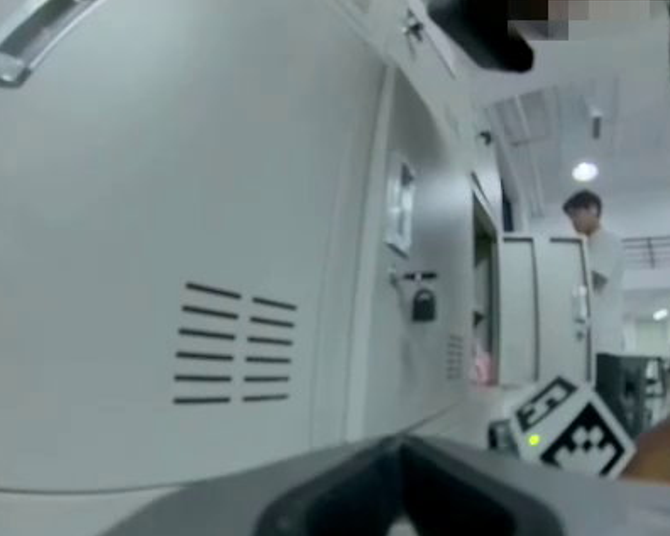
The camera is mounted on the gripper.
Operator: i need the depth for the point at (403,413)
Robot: 20.1 cm
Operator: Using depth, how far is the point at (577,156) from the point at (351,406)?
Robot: 648.9 cm
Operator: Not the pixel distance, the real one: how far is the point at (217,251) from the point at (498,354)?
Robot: 64.1 cm
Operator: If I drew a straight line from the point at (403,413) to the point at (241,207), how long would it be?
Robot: 20.7 cm
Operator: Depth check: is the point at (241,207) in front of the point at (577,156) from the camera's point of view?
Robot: Yes
